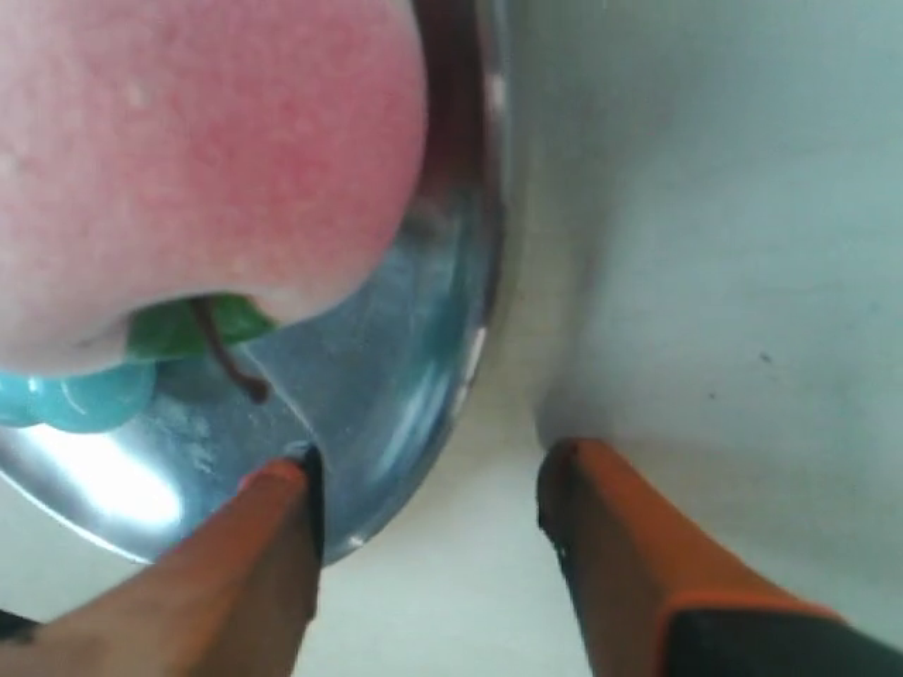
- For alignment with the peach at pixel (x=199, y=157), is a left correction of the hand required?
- Yes
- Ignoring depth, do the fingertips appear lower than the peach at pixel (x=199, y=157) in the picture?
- Yes
